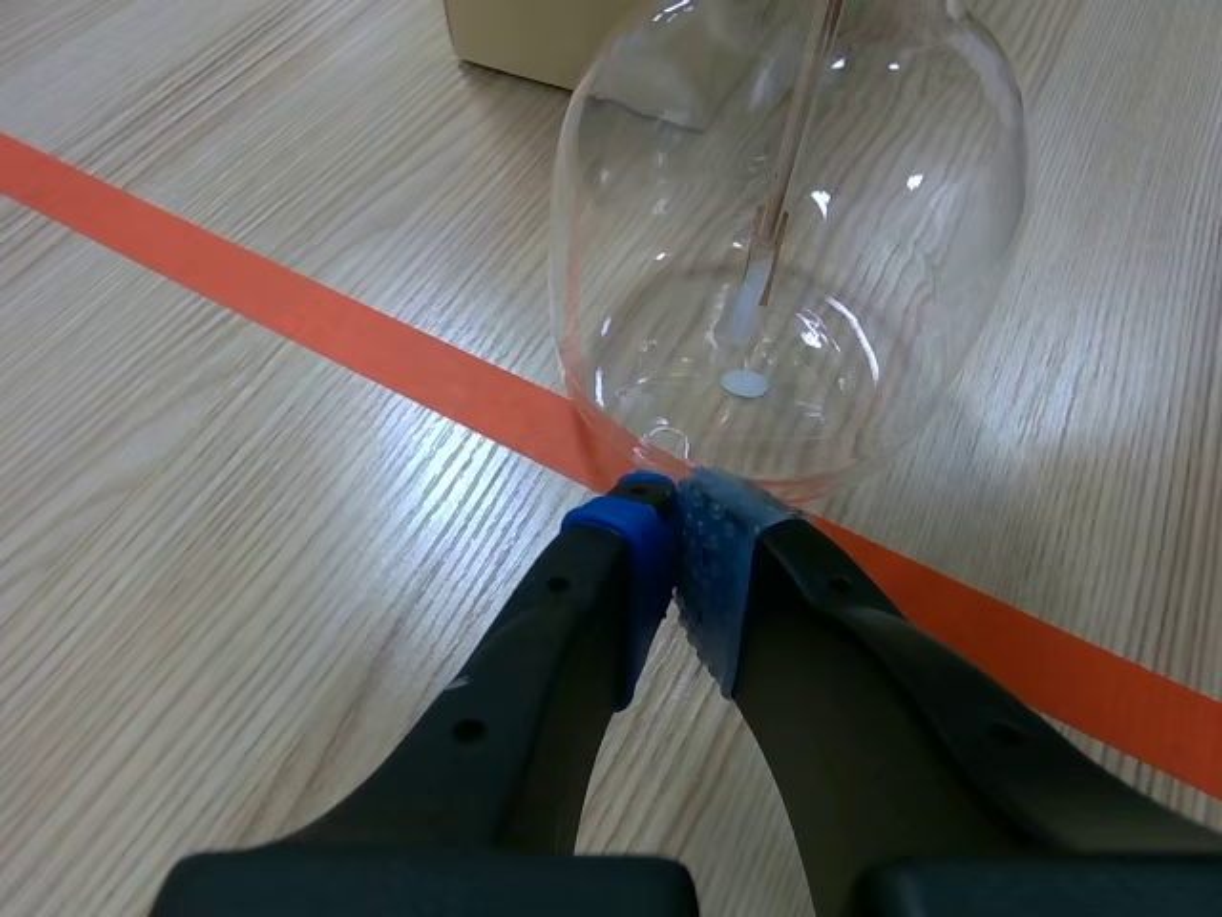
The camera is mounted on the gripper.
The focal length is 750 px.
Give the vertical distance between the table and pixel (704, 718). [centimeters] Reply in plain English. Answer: Its height is 0.0 cm.
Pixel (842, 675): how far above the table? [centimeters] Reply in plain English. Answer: It's 7.9 cm up.
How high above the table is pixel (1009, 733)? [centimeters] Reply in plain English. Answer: Its height is 9.2 cm.
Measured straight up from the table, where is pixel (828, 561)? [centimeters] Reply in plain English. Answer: It's 7.3 cm up.
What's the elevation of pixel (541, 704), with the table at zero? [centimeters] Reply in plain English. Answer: Its height is 8.9 cm.
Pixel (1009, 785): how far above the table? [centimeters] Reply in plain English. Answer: Its height is 9.7 cm.
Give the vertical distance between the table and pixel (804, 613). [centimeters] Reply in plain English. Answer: It's 7.6 cm up.
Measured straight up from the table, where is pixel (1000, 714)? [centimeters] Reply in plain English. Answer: Its height is 9.0 cm.
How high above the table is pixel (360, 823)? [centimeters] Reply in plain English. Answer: It's 9.8 cm up.
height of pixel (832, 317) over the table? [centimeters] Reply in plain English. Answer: It's 0.0 cm up.
